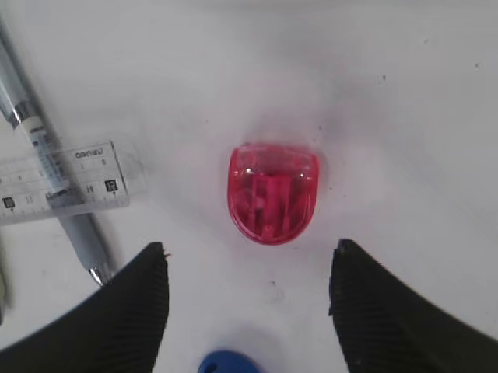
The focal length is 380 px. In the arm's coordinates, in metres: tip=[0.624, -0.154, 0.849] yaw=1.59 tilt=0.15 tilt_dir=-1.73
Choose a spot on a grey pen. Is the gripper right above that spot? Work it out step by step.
Grey pen: pixel (18, 108)
Spot straight below the gripper: (258, 199)
Error right in the picture ≈ -0.104 m
Error up in the picture ≈ 0.031 m
Picture right, in the arm's axes = (cos(yaw), sin(yaw)) = (cos(1.59), sin(1.59)) = (-0.019, 1.000)
Picture up, in the arm's axes = (-sin(yaw), cos(yaw)) = (-1.000, -0.019)
Move = error right * picture right + error up * picture up = -0.104 * (-0.019, 1.000) + 0.031 * (-1.000, -0.019) = (-0.029, -0.105) m
Target = tip + move = (0.624, -0.154) + (-0.029, -0.105) = (0.595, -0.259) m
Length of the move = sqrt((-0.029)^2 + (-0.105)^2) = 0.109 m
Lined up (within 0.02 m)? 0.109 >= 0.02, so no
